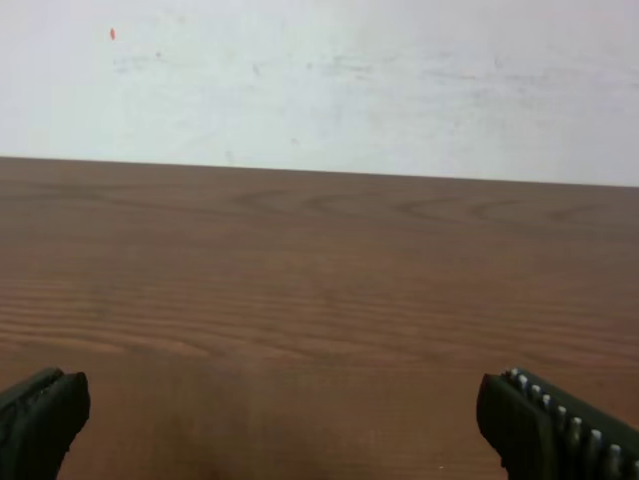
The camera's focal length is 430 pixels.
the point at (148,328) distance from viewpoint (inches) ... 13.1
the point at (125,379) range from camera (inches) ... 11.4
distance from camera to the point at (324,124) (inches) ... 23.2
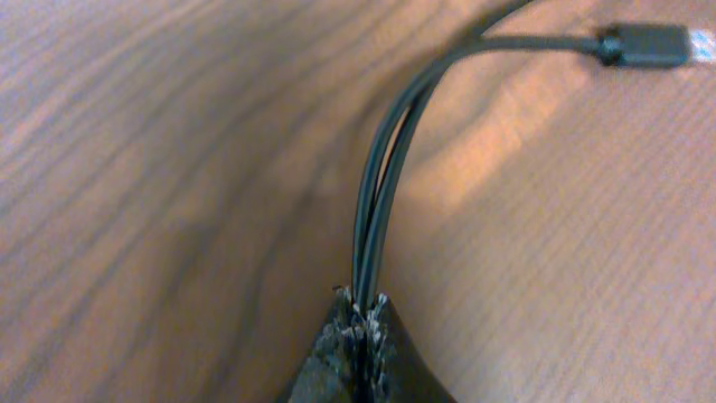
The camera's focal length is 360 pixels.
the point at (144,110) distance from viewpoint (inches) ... 4.8
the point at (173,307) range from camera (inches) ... 4.0
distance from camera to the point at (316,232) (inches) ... 4.3
